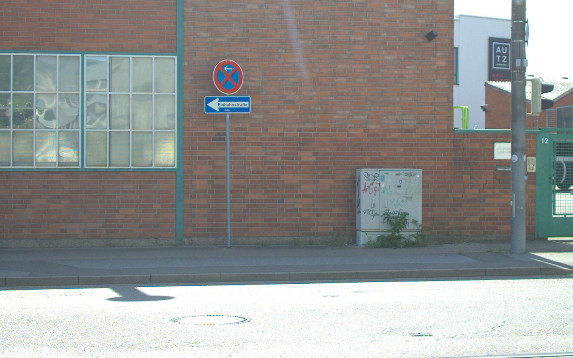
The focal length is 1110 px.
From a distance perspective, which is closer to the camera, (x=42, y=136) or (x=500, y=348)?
(x=500, y=348)

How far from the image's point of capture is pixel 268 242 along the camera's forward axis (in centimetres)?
1980

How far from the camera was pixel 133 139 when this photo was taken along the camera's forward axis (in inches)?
766

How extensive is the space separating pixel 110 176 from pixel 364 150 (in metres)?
4.55

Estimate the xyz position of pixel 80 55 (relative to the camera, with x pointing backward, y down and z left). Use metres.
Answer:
(-19.20, -2.11, 3.55)

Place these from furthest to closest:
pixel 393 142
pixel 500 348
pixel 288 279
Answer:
pixel 393 142 → pixel 288 279 → pixel 500 348

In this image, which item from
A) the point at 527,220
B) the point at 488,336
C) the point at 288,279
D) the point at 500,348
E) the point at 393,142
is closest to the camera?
the point at 500,348

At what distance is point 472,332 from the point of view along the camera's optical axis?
10.3 meters

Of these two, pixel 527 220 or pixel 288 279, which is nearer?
pixel 288 279

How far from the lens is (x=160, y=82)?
63.8ft

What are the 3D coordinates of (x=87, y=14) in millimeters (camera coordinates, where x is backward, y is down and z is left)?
(-19225, -2818, 3430)

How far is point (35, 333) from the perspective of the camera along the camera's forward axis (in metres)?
10.3

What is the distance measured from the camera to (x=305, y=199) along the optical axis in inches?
784

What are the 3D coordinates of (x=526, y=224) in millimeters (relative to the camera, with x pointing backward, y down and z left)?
(-18815, 765, -4054)

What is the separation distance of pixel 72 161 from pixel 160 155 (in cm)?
151

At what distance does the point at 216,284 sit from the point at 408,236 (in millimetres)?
5088

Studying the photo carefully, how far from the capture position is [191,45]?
63.9 feet

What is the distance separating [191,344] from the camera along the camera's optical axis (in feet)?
31.9

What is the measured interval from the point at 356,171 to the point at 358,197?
46 cm

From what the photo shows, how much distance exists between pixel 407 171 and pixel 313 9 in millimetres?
3327

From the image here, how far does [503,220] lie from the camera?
20.5 m

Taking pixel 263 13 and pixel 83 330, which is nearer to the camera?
pixel 83 330

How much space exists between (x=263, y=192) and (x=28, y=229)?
411cm
